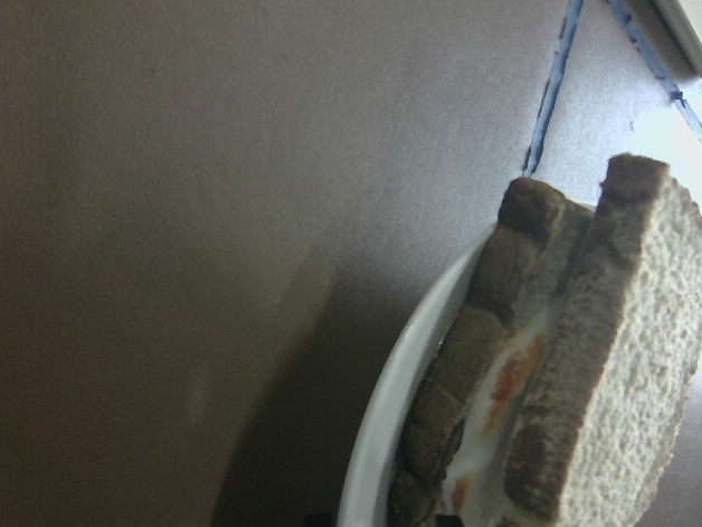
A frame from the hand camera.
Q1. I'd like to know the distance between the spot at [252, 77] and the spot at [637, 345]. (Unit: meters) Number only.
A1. 0.13

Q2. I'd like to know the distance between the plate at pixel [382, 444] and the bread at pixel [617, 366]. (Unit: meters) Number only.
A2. 0.07

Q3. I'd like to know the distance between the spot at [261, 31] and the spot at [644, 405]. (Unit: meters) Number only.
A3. 0.15

